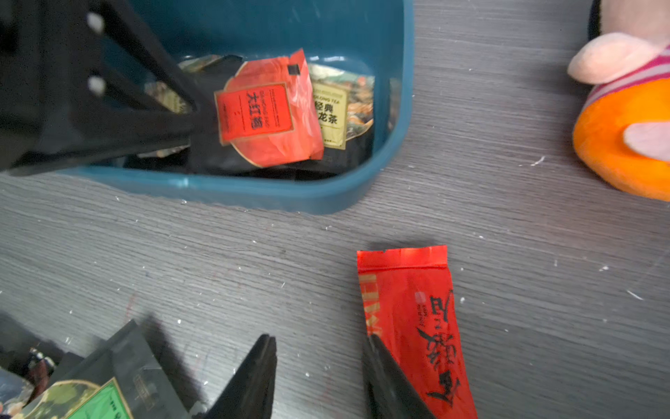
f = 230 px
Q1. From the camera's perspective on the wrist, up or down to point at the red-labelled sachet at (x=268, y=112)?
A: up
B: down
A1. A

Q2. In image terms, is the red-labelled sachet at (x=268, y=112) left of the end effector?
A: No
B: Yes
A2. B

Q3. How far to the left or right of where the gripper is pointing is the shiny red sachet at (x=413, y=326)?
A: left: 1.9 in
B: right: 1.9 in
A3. B

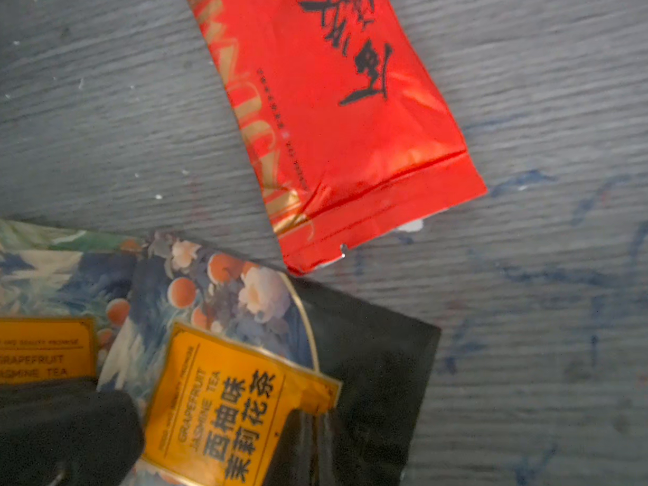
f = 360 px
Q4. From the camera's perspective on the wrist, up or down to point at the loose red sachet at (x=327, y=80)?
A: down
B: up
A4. B

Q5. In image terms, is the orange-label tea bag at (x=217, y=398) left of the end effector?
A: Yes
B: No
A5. A

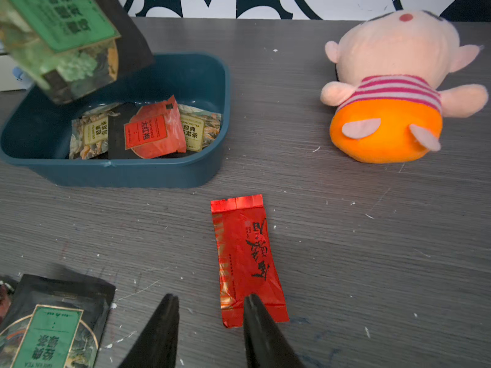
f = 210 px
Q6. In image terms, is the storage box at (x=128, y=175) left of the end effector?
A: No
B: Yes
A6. B

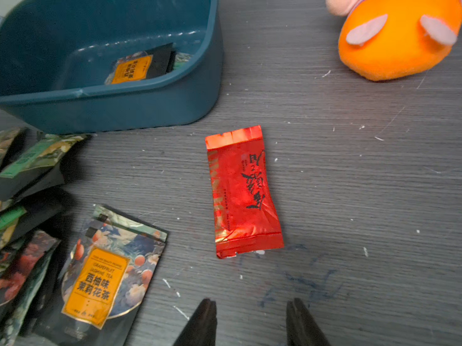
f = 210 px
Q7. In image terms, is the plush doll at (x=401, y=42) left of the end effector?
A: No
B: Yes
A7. A

